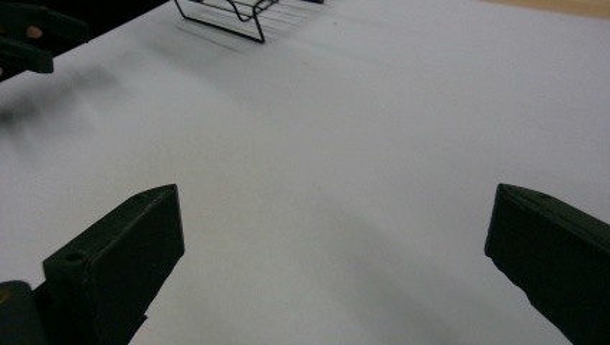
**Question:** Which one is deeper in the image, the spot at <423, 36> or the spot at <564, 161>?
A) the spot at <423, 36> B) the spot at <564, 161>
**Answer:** A

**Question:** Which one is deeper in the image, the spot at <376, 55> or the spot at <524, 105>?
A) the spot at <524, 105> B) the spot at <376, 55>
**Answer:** B

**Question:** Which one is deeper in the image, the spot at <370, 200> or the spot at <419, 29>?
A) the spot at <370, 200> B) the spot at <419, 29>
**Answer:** B

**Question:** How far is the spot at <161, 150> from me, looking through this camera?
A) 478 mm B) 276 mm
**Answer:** B

